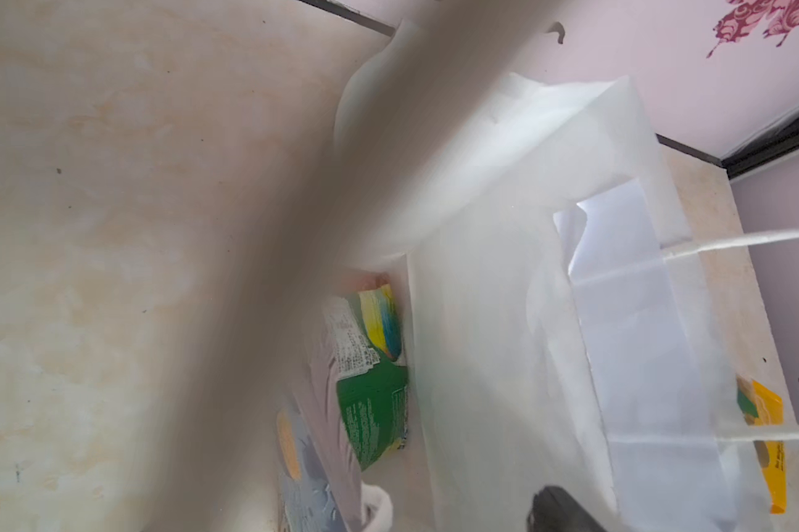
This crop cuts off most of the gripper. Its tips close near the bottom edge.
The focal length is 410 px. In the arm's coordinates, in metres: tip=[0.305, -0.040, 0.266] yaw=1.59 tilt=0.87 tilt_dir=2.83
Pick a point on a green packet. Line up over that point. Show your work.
Green packet: pixel (363, 315)
Where the gripper would land: (243, 466)
Offset right in the picture ≈ 0.077 m
Offset up in the picture ≈ 0.106 m
Picture right, in the arm's axes = (cos(yaw), sin(yaw)) = (cos(1.59), sin(1.59)) = (-0.019, 1.000)
Picture up, in the arm's axes = (-sin(yaw), cos(yaw)) = (-1.000, -0.019)
Move = offset right * picture right + offset up * picture up = 0.077 * (-0.019, 1.000) + 0.106 * (-1.000, -0.019) = (-0.107, 0.075) m
New position = tip + move = (0.305, -0.040) + (-0.107, 0.075) = (0.198, 0.035) m
Distance to move = sqrt((-0.107)^2 + 0.075^2) = 0.131 m
Already lined up (within 0.02 m)? 0.131 >= 0.02, so no
